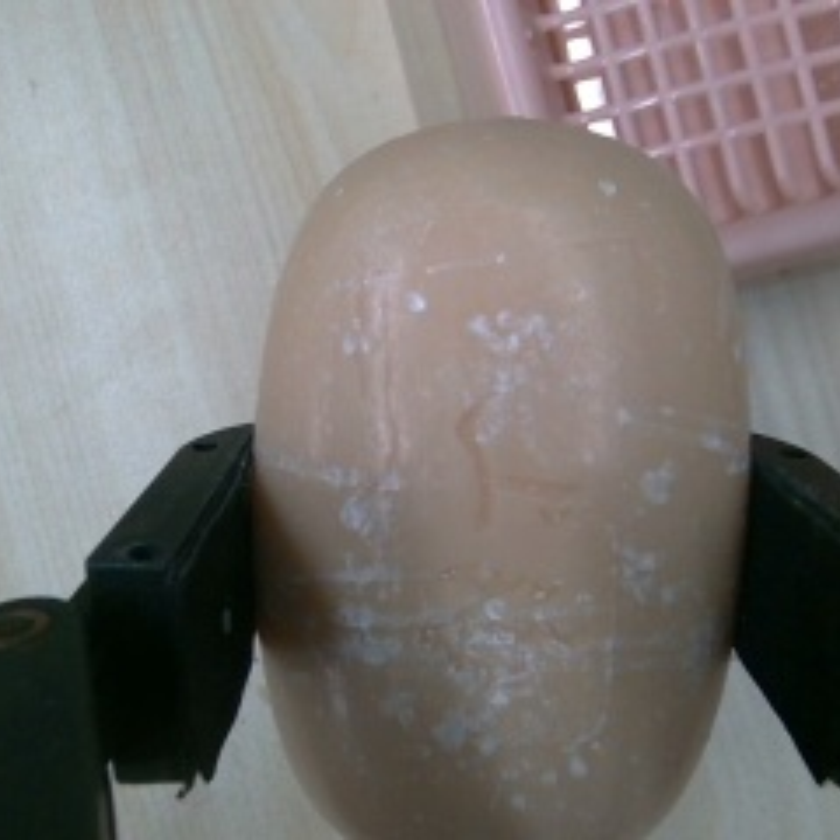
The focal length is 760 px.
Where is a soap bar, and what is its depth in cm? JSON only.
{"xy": [502, 432], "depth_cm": 7.0}
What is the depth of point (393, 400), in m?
0.072
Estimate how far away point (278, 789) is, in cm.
16.2
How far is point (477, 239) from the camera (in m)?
0.071
